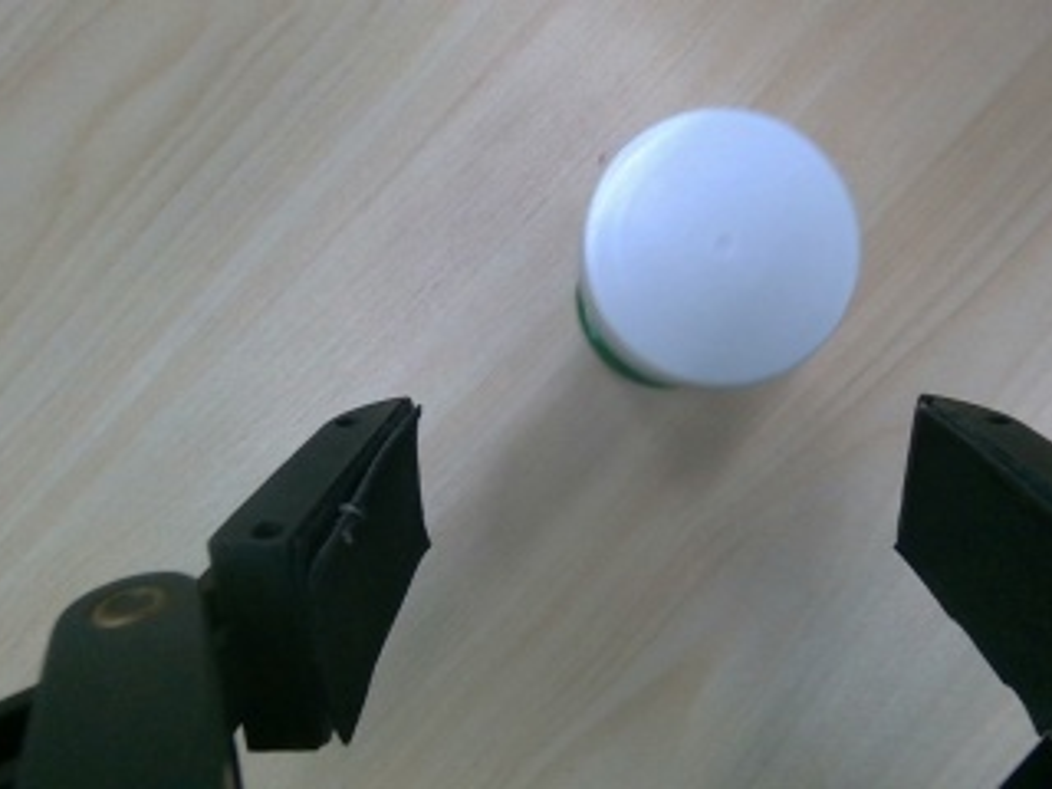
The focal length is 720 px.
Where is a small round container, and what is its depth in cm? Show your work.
Location: (721, 254)
Endpoints: (719, 110), (719, 386)
Apparent span = 386 - 110 = 276 px
True span ≈ 3.4 cm
Distance = focal length × true span / apparent span = 720 × 3.4 / 276 = 8.9 cm
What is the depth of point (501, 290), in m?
0.15
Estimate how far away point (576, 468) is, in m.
0.16
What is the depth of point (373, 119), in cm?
15.1
